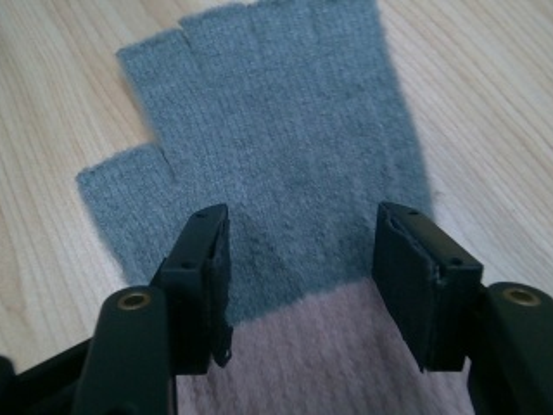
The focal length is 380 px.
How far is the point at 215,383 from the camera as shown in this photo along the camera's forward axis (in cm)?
11.2

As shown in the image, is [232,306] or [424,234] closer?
[424,234]

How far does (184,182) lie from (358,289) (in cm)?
6.3

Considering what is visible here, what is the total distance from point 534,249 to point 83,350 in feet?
0.424

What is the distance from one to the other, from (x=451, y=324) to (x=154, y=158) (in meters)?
0.098

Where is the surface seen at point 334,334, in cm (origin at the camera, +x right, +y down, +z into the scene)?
(1.8, 3.9, 11.5)

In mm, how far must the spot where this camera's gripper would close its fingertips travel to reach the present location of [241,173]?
25

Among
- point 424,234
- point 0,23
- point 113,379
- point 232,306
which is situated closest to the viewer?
point 113,379

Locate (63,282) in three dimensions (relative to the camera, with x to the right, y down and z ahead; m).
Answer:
(-0.069, 0.024, 0.120)

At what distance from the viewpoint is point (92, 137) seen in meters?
0.131

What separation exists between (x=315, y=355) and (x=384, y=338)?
22 millimetres

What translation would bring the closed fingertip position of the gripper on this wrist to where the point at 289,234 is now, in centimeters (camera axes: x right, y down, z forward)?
(-0.3, 0.2, 0.8)

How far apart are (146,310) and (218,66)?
95mm

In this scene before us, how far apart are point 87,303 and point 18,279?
0.025m

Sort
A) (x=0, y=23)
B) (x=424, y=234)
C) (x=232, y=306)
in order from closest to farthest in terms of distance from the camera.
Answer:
(x=424, y=234) → (x=232, y=306) → (x=0, y=23)

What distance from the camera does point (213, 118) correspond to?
12.6 centimetres

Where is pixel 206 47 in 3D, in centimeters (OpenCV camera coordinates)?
(-2.5, -5.6, 13.2)

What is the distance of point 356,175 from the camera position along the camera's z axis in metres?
0.125

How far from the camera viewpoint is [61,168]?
12.8 centimetres

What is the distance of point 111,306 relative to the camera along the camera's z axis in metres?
0.063

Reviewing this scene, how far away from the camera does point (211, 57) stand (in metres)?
0.131

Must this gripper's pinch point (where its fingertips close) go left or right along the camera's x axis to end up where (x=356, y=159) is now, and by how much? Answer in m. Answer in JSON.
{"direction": "right", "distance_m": 0.020}

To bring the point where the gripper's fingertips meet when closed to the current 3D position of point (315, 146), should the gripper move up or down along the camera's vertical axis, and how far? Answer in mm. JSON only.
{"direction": "up", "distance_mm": 27}

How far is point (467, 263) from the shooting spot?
0.068 meters

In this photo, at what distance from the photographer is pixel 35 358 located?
0.114 m

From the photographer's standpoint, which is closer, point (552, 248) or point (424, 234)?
point (424, 234)

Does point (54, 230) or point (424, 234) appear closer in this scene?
point (424, 234)
